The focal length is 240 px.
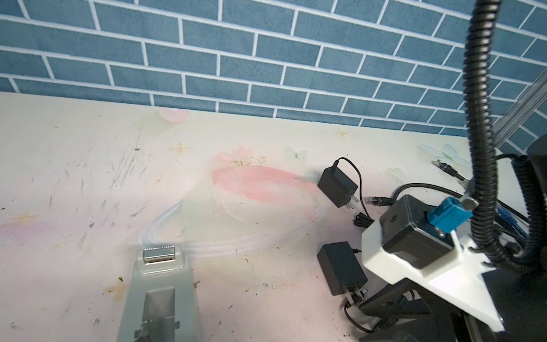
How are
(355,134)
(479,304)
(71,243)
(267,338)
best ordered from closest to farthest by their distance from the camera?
(479,304) < (267,338) < (71,243) < (355,134)

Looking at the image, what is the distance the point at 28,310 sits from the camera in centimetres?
19.1

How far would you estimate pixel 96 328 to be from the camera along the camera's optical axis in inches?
7.50

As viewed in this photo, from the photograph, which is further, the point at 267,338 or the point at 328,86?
the point at 328,86

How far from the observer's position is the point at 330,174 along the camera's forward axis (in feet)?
1.183

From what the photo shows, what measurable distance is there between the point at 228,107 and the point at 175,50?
5.21 inches

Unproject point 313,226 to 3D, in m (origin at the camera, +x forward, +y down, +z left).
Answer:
(0.323, 0.074, -0.055)

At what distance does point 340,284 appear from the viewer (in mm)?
240

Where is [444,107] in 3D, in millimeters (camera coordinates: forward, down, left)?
(622, -142, -424)

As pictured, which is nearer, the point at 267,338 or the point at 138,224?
the point at 267,338

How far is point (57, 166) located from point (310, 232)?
344 mm

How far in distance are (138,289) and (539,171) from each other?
0.288 meters

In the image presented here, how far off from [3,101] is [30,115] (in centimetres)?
5.6

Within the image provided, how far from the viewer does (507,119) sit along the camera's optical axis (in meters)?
0.672

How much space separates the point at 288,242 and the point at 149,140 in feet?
0.877

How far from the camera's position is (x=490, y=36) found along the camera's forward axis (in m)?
0.106

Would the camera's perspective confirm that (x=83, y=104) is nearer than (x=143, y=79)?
Yes

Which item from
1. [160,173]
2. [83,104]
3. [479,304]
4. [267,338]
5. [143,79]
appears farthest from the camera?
[143,79]

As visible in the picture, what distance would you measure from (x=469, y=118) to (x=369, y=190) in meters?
0.304

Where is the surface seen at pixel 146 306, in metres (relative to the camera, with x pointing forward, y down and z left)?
(0.179, 0.102, 0.102)

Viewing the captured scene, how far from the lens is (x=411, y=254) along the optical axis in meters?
0.138

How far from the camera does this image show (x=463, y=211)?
0.128m

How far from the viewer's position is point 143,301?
0.593ft
